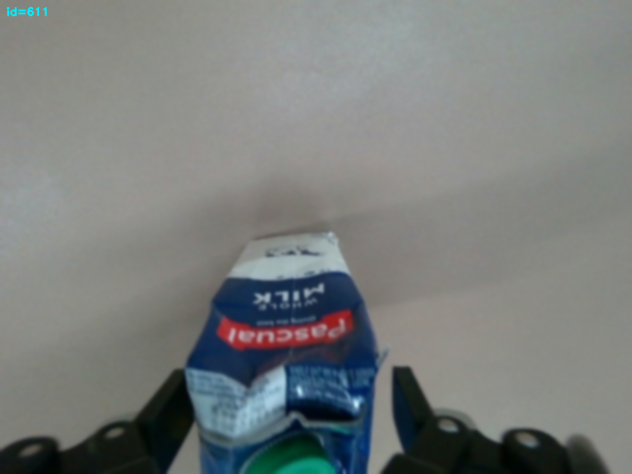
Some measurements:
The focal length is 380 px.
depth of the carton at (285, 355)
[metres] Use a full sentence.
From the viewpoint of this photo, the carton at (285, 355) is 0.135m away.
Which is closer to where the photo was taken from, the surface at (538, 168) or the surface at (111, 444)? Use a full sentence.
Comparing the surface at (538, 168) with the surface at (111, 444), the nearer to the camera is the surface at (111, 444).
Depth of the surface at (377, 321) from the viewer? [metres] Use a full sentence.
The surface at (377, 321) lies at roughly 0.336m from the camera.
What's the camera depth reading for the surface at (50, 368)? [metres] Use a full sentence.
The surface at (50, 368) appears at a camera distance of 0.339m.
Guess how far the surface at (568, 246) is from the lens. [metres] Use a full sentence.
Seen from the camera, the surface at (568, 246) lies at a depth of 0.322m.
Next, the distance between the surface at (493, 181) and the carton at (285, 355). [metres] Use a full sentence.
Taking depth into account, the surface at (493, 181) and the carton at (285, 355) are 0.245m apart.
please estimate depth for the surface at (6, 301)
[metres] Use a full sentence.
The depth of the surface at (6, 301) is 0.322m.
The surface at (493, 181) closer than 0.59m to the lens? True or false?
True
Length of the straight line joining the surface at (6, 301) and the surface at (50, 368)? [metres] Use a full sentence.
Taking depth into account, the surface at (6, 301) and the surface at (50, 368) are 0.070m apart.
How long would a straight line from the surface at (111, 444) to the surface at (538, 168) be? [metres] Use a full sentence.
distance from the surface at (111, 444) to the surface at (538, 168) is roughly 0.328m
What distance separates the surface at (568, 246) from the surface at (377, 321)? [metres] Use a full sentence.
Going straight from the surface at (568, 246) to the surface at (377, 321) covers 0.174m.
